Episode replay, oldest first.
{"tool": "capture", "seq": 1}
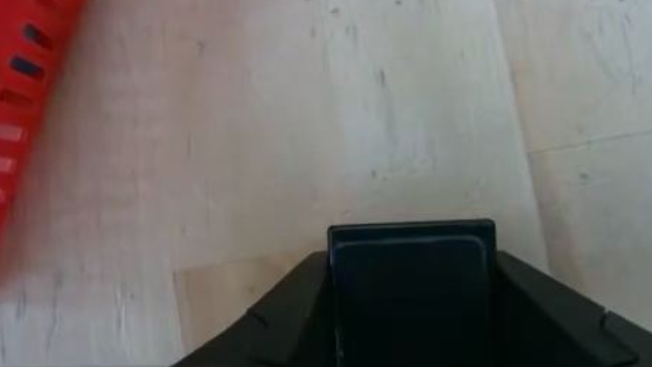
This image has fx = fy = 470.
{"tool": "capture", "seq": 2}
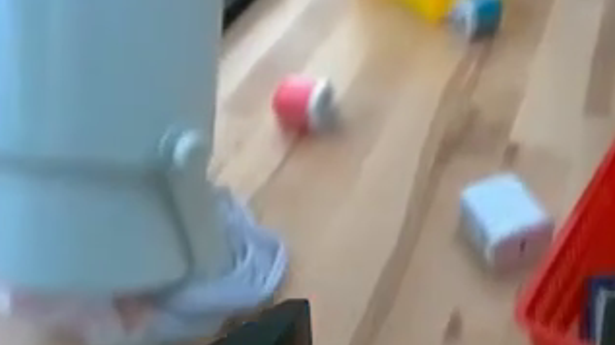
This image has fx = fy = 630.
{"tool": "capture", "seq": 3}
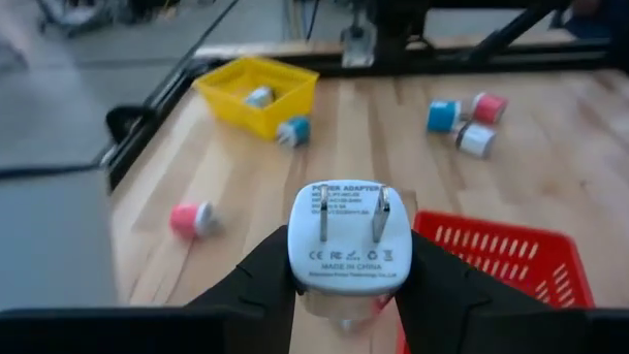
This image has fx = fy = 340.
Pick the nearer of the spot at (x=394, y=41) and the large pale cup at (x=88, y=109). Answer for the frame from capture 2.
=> The large pale cup at (x=88, y=109).
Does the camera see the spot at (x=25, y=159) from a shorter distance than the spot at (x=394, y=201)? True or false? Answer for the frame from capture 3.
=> False.
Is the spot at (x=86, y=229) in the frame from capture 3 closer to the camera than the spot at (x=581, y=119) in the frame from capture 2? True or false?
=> True.
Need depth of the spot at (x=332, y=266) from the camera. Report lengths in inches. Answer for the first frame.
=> 3.6 inches.
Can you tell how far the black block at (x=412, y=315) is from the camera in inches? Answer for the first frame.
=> 3.4 inches.
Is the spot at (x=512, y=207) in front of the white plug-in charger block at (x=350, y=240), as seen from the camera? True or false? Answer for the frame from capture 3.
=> False.
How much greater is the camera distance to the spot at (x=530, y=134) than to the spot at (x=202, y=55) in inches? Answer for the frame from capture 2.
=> 5.0 inches.
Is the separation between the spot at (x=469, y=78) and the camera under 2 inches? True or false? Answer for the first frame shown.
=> False.
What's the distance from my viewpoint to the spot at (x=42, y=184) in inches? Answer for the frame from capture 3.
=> 5.7 inches.
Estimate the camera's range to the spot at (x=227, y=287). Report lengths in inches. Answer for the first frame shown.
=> 4.3 inches.
